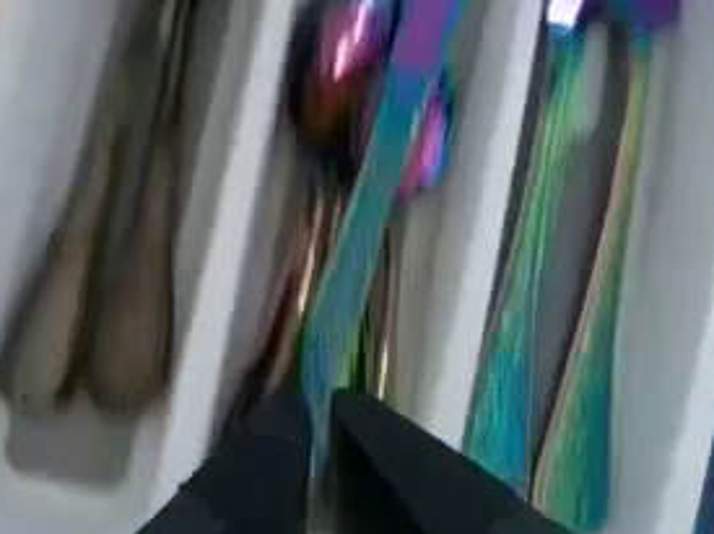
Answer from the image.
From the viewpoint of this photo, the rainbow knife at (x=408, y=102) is 217 mm away.
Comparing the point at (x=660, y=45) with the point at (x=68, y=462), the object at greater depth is the point at (x=660, y=45).
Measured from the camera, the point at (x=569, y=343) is 231 mm away.
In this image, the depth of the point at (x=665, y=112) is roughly 247 mm.
